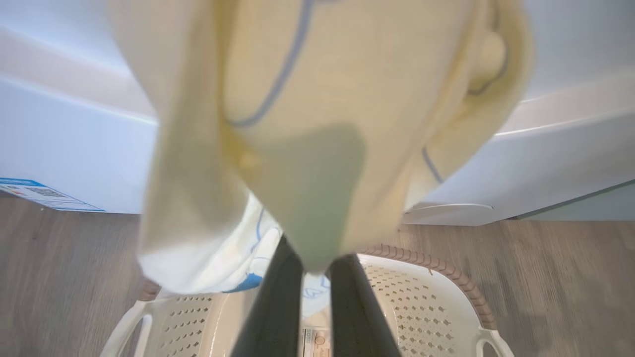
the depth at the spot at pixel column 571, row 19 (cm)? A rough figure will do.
9cm

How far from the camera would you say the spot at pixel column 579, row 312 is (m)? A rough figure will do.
0.41m

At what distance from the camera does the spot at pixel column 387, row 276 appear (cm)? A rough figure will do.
24cm

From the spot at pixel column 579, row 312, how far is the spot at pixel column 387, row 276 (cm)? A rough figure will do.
47cm

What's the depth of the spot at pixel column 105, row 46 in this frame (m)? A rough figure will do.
0.10m

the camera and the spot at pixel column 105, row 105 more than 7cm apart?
yes

